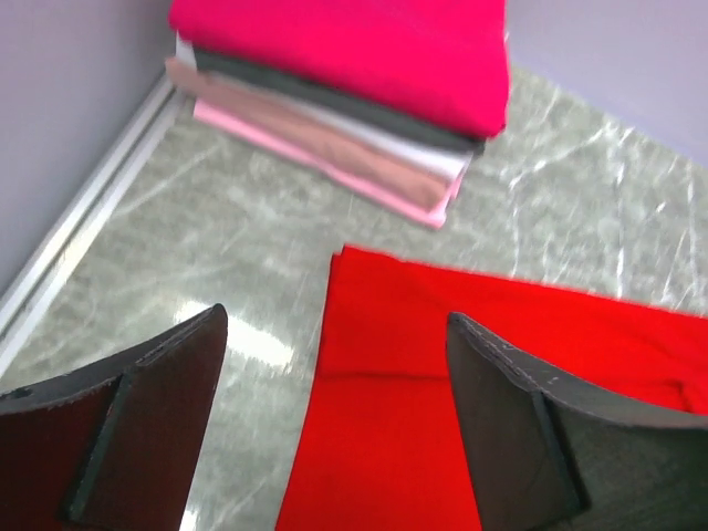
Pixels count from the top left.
The point at (180, 174) is how far from the camera (m)? Round it. Format: JSON

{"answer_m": 0.37}

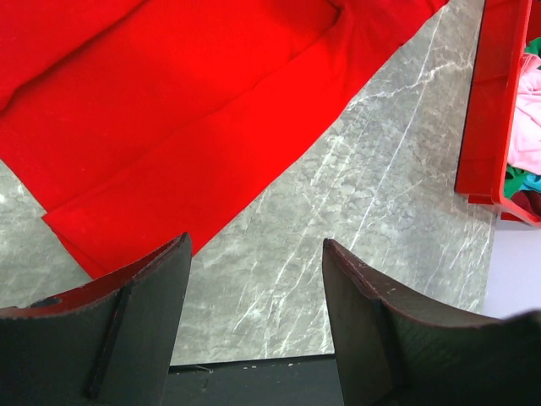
The point at (199, 101) is how far from the camera (m)? Round it. Format: JSON

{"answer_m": 0.29}

